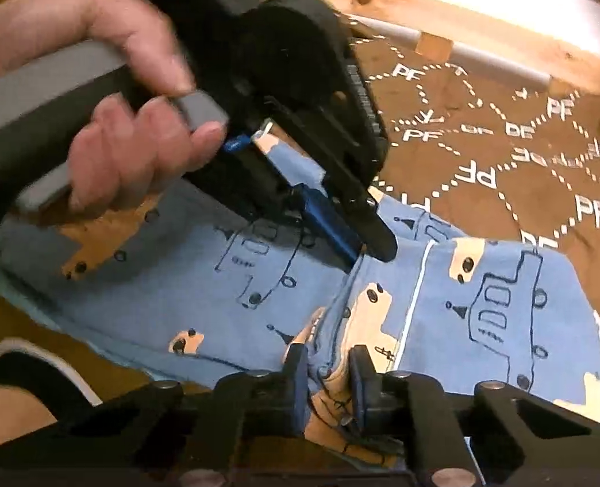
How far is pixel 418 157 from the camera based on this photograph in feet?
1.093

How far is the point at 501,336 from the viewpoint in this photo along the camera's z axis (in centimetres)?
19.4

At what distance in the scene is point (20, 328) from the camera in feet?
0.580

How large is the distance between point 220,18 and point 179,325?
0.448 feet

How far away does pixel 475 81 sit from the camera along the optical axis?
48.2 cm

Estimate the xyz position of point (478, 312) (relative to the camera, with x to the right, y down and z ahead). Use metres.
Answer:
(0.091, 0.035, 0.205)

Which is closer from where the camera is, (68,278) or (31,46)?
(31,46)

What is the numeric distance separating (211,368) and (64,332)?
0.077m

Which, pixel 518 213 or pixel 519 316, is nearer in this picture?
pixel 519 316

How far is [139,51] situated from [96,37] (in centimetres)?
1.8

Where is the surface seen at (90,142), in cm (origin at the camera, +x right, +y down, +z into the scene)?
(-6.4, -3.1, 11.8)

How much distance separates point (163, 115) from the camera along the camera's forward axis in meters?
0.138

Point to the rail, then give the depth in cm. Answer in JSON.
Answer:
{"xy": [467, 18], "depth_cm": 47.7}

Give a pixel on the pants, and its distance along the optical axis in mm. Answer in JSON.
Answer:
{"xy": [467, 311], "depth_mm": 205}

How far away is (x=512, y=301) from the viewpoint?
0.209m

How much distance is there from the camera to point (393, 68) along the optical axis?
472 mm

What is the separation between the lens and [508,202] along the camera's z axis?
294 millimetres

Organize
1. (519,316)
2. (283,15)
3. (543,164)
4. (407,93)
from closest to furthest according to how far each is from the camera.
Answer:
(283,15) < (519,316) < (543,164) < (407,93)

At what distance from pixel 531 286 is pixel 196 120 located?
7.54 inches
